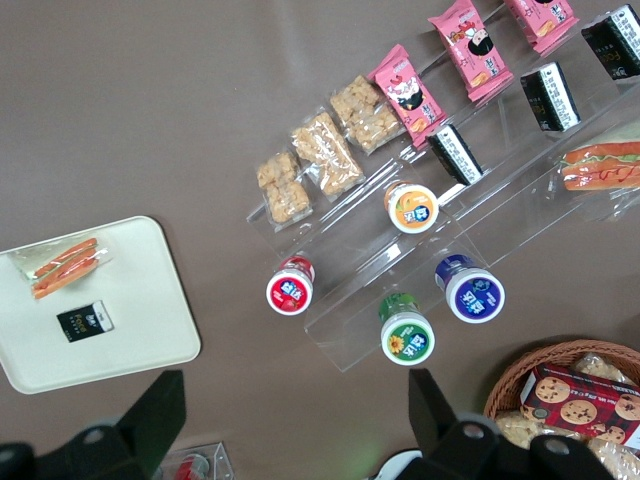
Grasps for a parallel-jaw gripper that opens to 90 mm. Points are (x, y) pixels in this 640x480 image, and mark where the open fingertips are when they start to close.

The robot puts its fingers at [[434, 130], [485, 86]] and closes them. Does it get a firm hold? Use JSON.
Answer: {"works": false, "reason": "finger_hits_object"}

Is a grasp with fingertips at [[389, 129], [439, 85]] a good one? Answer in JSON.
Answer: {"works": false, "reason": "misses"}

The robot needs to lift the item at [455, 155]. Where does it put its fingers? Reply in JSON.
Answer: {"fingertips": [[433, 167], [468, 142]]}

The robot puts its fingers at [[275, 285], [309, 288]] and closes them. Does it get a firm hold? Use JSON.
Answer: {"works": false, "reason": "too_narrow"}

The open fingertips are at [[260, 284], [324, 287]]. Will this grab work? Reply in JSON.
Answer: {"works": true}

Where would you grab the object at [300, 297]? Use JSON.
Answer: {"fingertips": [[265, 273], [319, 297]]}

